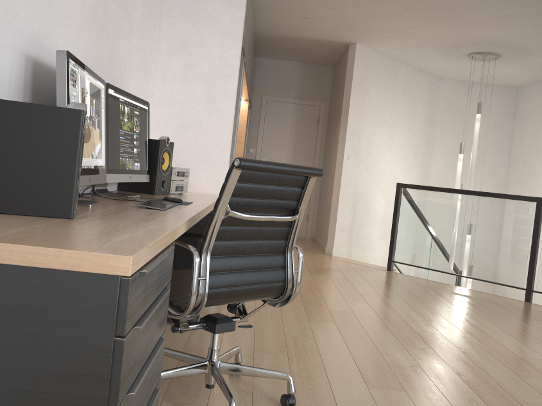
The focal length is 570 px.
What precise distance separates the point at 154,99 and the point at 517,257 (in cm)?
373

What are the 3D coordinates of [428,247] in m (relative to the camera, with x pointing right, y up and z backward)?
(1.70, -0.48, -6.13)

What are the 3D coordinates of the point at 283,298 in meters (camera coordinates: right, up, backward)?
(0.05, -0.39, -2.37)

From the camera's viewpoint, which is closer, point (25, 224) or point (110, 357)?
point (110, 357)

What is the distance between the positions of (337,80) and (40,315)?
7253 mm

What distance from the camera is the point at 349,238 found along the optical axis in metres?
7.45

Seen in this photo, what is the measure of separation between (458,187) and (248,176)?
5569 mm

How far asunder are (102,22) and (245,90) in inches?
152

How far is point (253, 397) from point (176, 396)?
0.32 metres

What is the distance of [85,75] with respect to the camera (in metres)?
2.17

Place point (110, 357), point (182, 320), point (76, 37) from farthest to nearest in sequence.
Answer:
point (76, 37), point (182, 320), point (110, 357)

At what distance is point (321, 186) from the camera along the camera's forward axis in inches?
343

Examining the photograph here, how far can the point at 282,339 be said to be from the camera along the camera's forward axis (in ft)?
10.9

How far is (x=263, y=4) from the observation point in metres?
5.89

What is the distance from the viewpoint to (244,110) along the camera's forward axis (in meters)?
7.47

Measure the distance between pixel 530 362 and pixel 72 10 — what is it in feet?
10.2

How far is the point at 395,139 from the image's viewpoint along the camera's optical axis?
26.2 ft

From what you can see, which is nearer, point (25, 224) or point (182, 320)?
point (25, 224)

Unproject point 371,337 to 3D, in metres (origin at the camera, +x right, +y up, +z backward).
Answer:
(0.63, -0.84, -3.56)

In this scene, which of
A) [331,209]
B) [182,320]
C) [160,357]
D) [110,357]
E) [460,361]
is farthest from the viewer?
[331,209]

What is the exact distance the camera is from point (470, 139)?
28.8ft

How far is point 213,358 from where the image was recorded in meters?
2.30

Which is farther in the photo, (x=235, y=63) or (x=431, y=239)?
(x=431, y=239)
